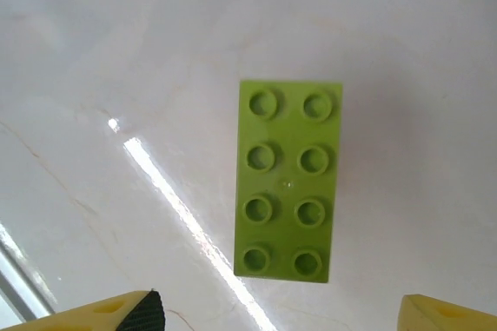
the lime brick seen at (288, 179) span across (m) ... 0.031
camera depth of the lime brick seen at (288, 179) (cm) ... 10.6
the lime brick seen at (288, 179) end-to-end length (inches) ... 2.4
